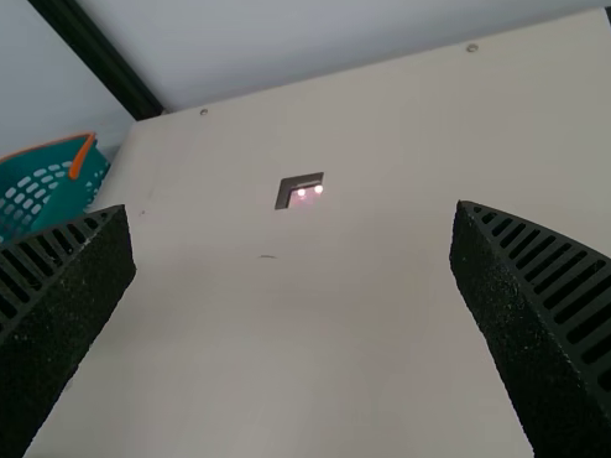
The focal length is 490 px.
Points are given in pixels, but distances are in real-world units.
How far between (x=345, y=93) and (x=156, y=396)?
18.26 inches

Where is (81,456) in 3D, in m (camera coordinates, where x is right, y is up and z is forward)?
(-0.243, -0.246, 0.532)

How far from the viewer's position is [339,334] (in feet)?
1.587

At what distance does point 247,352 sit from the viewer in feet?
1.700

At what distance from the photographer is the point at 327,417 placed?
17.40 inches

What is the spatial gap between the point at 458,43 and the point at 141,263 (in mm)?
527

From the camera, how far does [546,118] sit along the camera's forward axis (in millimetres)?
520

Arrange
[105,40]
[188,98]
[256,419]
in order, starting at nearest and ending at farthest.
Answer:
[256,419] → [105,40] → [188,98]

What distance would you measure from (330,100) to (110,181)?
40.1 cm

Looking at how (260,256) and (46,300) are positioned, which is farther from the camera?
(260,256)

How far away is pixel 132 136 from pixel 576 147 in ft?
2.344

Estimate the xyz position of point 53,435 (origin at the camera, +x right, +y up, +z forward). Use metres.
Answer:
(-0.290, -0.237, 0.566)

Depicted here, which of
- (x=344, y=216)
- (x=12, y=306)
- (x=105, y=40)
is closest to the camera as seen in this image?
(x=12, y=306)

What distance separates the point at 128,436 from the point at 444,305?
36.0 centimetres

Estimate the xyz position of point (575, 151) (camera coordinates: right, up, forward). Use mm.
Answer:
(276, 79, 483)

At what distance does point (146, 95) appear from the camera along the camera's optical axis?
87.9 centimetres

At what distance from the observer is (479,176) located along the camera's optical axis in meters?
0.516

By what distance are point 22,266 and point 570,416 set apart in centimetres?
9.7

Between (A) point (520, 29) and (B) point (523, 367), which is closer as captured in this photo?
(B) point (523, 367)

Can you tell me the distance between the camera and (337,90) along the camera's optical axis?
704 millimetres

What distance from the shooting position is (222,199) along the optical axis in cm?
67.5

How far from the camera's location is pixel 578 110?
0.510 metres
